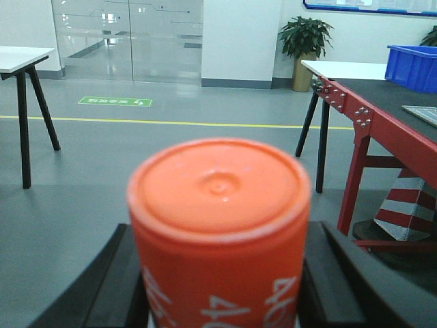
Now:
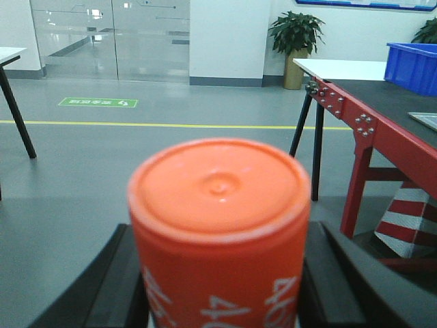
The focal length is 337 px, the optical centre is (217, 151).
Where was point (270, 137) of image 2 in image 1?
[278, 136]
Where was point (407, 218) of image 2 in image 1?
[403, 205]
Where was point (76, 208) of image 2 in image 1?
[97, 195]
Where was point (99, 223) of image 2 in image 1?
[118, 209]
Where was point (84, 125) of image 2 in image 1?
[101, 122]
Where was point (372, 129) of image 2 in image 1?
[369, 120]
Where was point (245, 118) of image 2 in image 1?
[254, 118]
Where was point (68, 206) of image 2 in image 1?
[90, 193]
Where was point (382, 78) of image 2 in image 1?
[383, 78]
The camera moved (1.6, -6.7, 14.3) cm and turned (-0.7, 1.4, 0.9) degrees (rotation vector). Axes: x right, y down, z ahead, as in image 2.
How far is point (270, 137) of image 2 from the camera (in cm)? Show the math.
In image 1: (278, 136)
Lens distortion: small
With the camera's turn undone = (278, 136) rotated by (0.7, -1.4, -0.9) degrees = (269, 131)
Shift in y = 131 − 137 = -6 px, too small to triangulate
Estimated depth ≈ 306.2 cm
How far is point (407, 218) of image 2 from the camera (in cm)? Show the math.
In image 1: (403, 205)
Lens distortion: small
With the camera's turn undone = (403, 205) rotated by (0.7, -1.4, -0.9) degrees = (393, 197)
Shift in y = 197 − 218 = -21 px
Pixels from centre = 197 − 151 = 46 px
Depth = (focal length × move down − pixels from centre × move ahead) / shift = (337 × (-6.7) − 46 × 14.3) / (-21) = (-2257.9 − 657.8) / (-21) = -2915.7 / (-21) = 138.8 cm
